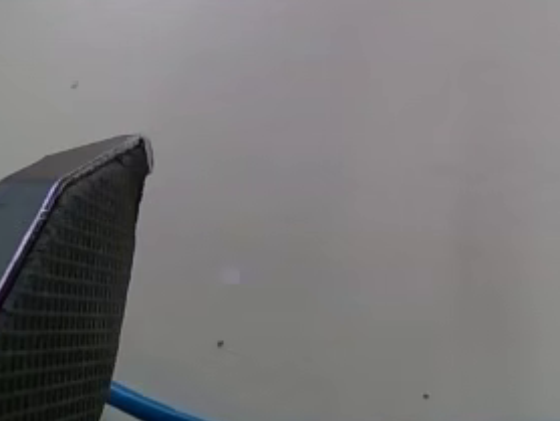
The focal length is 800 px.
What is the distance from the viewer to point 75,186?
7.9 cm

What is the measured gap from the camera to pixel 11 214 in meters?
0.073

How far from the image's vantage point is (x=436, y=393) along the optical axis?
174 millimetres

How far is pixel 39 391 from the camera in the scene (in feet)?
0.230

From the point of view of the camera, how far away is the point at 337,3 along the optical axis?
0.252 meters

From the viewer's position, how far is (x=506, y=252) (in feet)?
0.625

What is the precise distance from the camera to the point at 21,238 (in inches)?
2.76

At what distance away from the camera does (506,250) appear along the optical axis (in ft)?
0.626

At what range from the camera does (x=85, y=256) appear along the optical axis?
80mm
